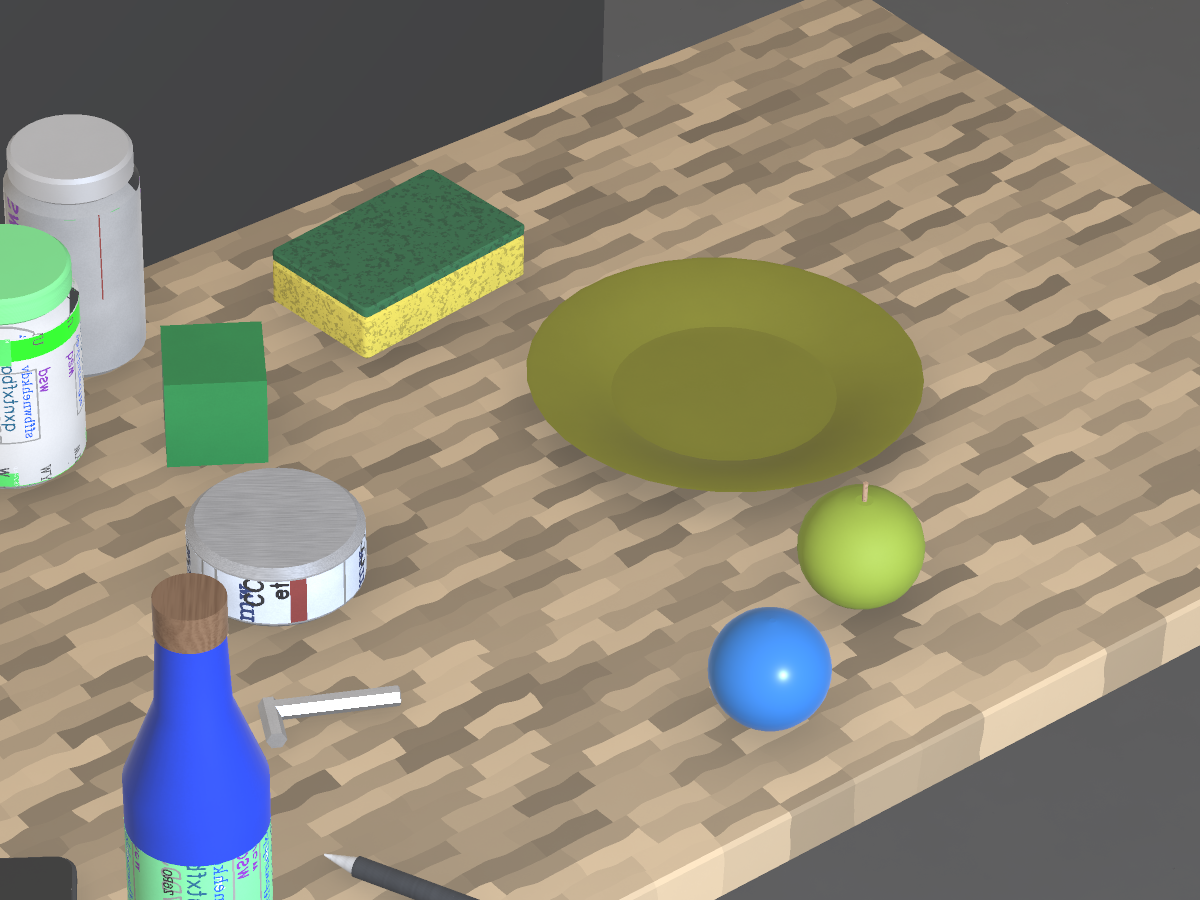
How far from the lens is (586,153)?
253.7cm

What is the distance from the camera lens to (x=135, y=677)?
2.179 metres

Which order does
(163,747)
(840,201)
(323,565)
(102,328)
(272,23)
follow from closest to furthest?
(163,747), (323,565), (102,328), (840,201), (272,23)

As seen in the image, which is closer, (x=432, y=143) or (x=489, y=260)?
(x=489, y=260)

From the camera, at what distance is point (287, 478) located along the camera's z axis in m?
2.244

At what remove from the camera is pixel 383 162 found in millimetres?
2859

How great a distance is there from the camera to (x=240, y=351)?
230.0cm

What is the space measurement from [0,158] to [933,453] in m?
0.624

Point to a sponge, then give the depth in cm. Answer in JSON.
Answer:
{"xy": [398, 263], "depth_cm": 239.4}

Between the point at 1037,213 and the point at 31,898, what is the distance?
734mm

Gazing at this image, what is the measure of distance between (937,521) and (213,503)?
13.84 inches

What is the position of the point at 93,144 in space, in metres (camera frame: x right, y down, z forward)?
(-0.249, -0.150, 2.315)

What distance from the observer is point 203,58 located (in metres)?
2.721

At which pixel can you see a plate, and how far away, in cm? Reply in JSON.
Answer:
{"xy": [725, 374], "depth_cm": 237.2}

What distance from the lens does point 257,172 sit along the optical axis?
2.795 meters

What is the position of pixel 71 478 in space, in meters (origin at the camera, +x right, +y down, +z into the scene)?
(-0.258, 0.014, 2.298)

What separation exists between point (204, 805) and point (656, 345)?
1.865ft

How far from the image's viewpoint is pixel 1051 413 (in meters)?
2.359

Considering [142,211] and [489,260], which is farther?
[142,211]
